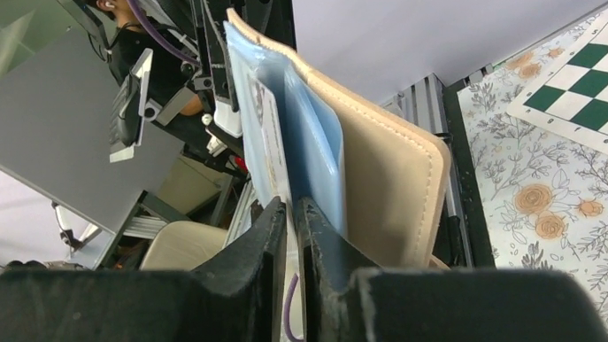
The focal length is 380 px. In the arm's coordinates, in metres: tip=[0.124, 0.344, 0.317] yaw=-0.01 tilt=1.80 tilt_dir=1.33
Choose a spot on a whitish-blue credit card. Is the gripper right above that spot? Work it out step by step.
Whitish-blue credit card: pixel (272, 142)
Where the gripper would land: below the picture
Gap right in the picture ≈ 0.007 m
Gap up in the picture ≈ 0.014 m
Picture right, in the arm's axes = (cos(yaw), sin(yaw)) = (cos(-0.01), sin(-0.01)) = (1.000, -0.010)
Picture up, in the arm's axes = (-sin(yaw), cos(yaw)) = (0.010, 1.000)
Move = gap right × picture right + gap up × picture up = 0.007 × (1.000, -0.010) + 0.014 × (0.010, 1.000) = (0.007, 0.014) m
Target = tip + move = (0.124, 0.344) + (0.007, 0.014) = (0.131, 0.358) m
Distance to move = √(0.007² + 0.014²) = 0.016 m
Lined up (within 0.02 m)? 0.016 < 0.02, so yes
